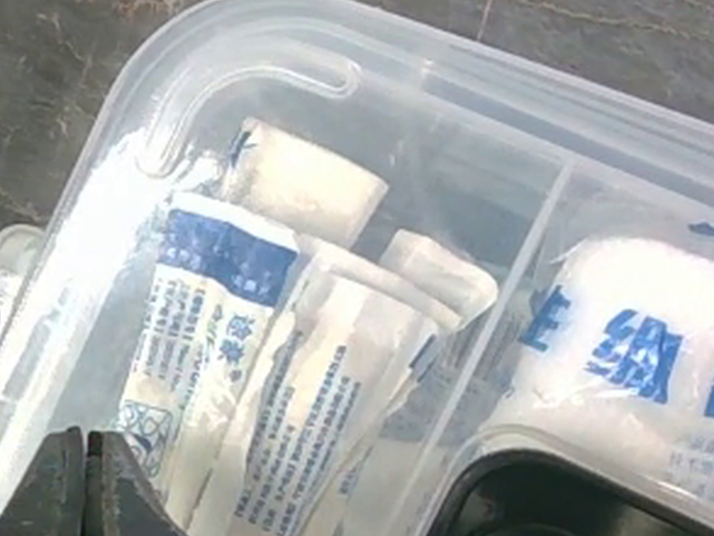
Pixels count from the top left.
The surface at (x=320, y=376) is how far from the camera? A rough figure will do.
15cm

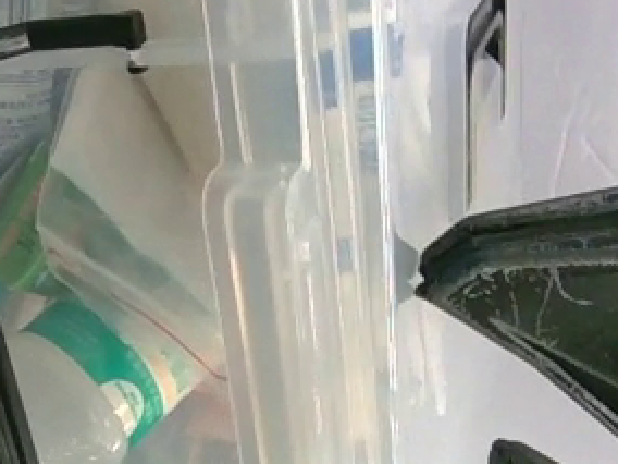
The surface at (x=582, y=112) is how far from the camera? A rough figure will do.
69cm

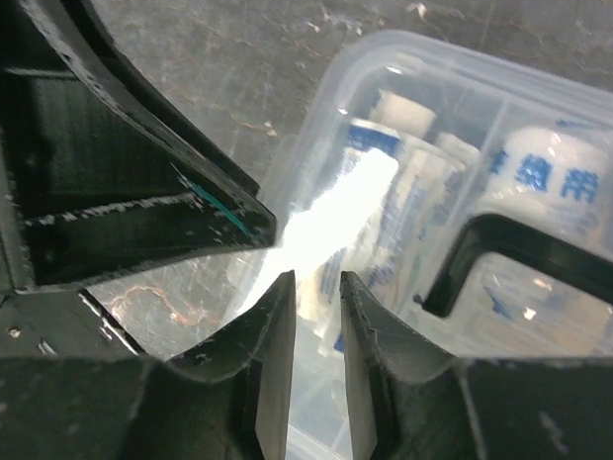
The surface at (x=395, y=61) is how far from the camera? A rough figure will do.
15cm

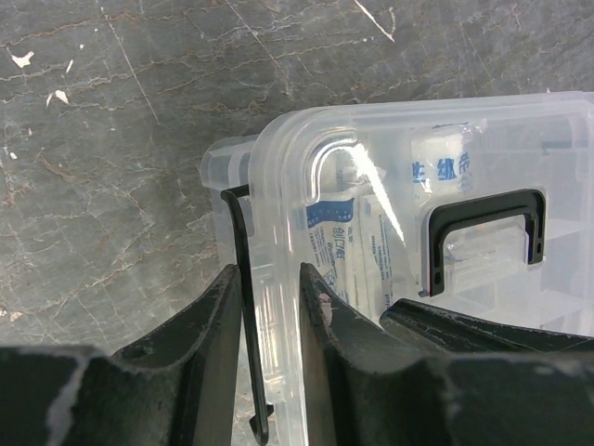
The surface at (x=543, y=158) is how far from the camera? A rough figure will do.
21cm

